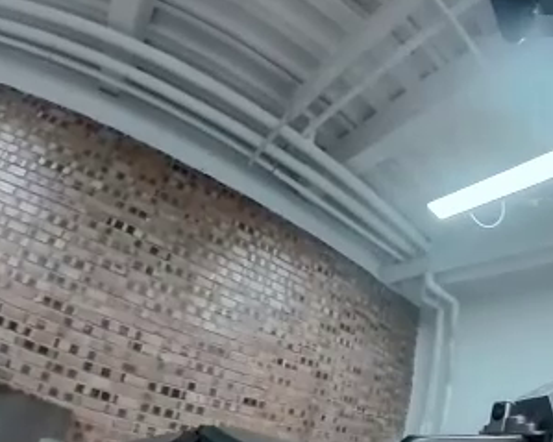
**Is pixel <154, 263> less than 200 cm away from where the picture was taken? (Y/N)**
Y

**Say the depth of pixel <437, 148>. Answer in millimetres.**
2107 mm

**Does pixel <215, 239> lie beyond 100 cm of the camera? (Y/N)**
Y

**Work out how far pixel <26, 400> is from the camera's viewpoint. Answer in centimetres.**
73 cm

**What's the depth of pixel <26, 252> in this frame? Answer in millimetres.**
1047 mm

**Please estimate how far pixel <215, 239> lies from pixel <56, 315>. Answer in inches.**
41 in

